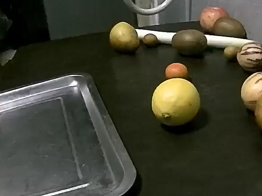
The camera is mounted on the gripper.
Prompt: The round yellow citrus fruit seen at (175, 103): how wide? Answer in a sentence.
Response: The round yellow citrus fruit seen at (175, 103) is roughly 5.8 cm across.

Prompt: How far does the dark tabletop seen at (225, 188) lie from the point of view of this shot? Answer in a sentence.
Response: The estimated depth of the dark tabletop seen at (225, 188) from the camera is 31.9 cm.

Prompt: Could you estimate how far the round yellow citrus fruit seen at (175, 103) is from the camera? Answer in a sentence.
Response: From where the picture was taken, the round yellow citrus fruit seen at (175, 103) is about 38.0 cm away.

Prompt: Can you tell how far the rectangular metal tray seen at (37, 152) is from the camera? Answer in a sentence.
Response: The rectangular metal tray seen at (37, 152) sits 38.6 cm from the camera.

